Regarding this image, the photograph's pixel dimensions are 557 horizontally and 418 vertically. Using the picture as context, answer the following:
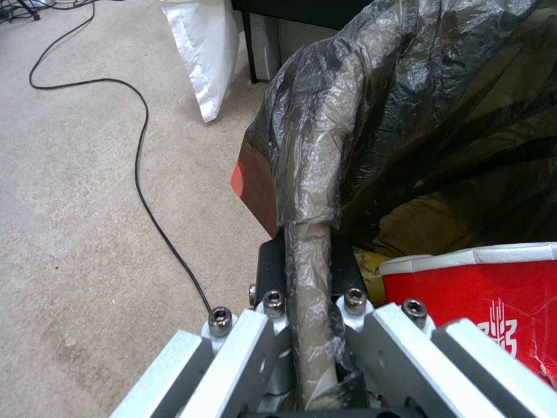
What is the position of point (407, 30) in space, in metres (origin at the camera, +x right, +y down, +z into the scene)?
(0.067, -0.068, 0.142)

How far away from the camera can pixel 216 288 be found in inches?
22.77

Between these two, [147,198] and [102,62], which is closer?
[147,198]

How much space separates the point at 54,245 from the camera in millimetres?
669

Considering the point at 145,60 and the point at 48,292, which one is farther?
the point at 145,60

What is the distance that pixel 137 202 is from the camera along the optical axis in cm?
72.2

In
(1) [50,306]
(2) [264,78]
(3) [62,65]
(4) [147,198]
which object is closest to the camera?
(1) [50,306]

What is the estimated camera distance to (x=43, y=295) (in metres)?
0.600

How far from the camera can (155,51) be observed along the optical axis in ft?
3.785

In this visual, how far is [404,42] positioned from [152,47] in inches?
49.74

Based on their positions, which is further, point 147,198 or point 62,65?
point 62,65

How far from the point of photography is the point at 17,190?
77.8 cm

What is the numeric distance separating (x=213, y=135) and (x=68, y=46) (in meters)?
0.916

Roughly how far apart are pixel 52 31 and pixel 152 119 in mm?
901

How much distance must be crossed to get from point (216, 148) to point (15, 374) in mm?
557

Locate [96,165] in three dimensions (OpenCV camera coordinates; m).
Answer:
(-0.517, -0.097, 0.809)

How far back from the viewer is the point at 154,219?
2.251 ft

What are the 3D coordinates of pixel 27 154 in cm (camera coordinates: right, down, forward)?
(-75.9, -12.8, 85.9)

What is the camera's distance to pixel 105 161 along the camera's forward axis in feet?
2.674

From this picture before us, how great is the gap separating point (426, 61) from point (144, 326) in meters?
0.571

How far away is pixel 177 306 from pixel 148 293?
0.071 m

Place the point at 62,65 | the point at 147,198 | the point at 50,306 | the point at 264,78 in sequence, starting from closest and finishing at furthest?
the point at 50,306 < the point at 147,198 < the point at 264,78 < the point at 62,65

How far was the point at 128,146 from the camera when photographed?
33.16 inches
